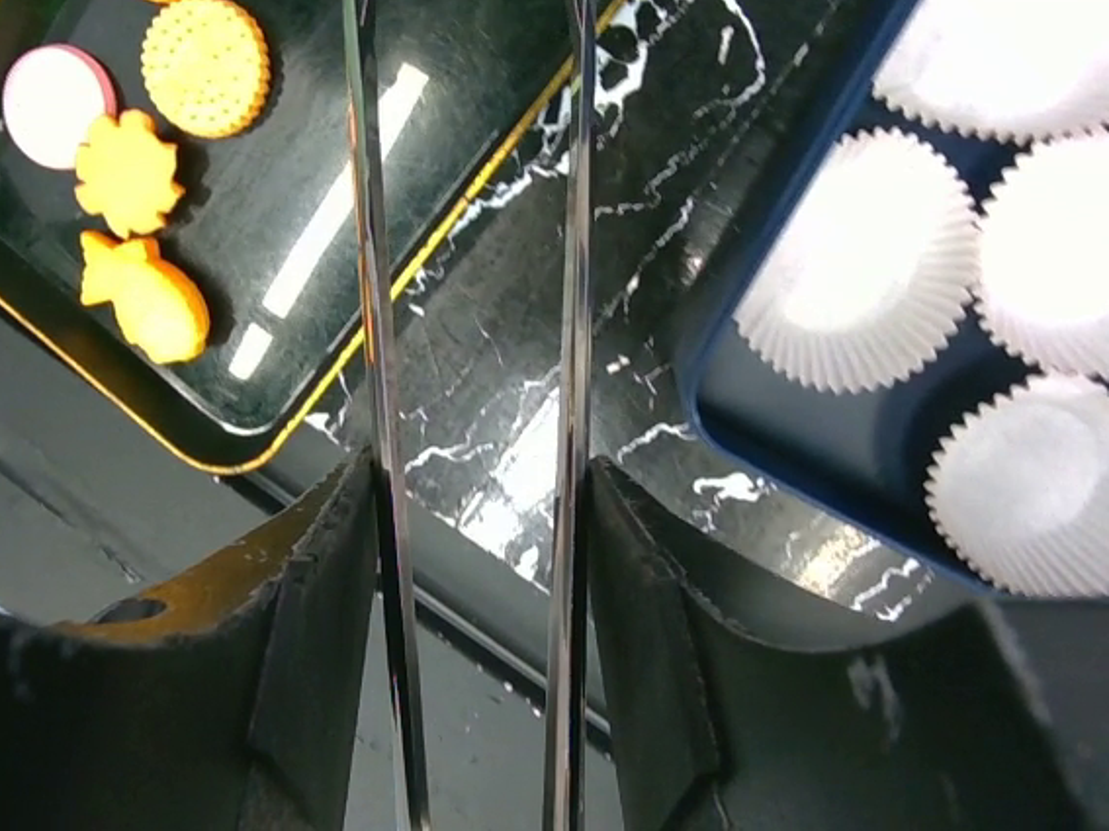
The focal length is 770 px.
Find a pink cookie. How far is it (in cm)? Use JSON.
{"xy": [59, 88], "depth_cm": 28.6}
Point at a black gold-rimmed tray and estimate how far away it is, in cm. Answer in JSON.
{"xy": [472, 10], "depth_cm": 26.3}
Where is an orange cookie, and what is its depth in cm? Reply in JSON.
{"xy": [202, 57], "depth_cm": 27.1}
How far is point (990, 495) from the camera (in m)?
0.238
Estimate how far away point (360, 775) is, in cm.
32.9
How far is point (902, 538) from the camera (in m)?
0.248
